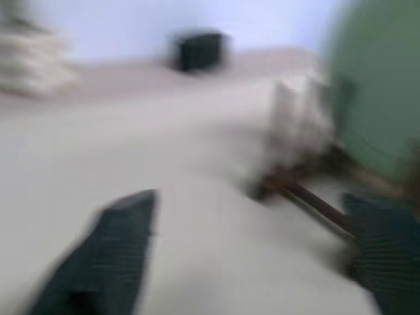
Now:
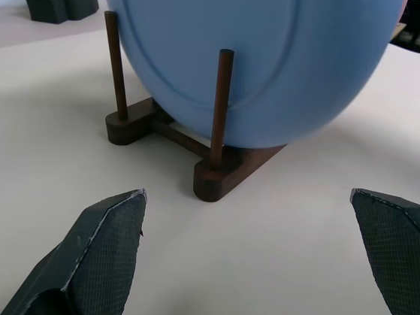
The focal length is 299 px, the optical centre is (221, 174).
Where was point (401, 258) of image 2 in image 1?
on the gripper
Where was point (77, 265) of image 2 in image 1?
on the gripper
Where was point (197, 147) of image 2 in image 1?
[332, 215]
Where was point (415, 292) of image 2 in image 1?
on the gripper
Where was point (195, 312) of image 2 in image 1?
out of view
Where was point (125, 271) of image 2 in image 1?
on the gripper
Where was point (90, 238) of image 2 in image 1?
on the gripper
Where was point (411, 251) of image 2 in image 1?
on the gripper
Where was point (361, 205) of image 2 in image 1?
on the gripper
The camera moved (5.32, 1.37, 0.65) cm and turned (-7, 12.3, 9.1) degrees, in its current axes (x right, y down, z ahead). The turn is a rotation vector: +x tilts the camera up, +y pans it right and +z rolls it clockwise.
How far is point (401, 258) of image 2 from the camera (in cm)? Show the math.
In image 1: it moves with the camera, so can't triangulate
Depth by eye: about 7.5 cm
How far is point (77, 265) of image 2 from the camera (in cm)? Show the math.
In image 1: it moves with the camera, so can't triangulate
Depth by eye: about 5.9 cm
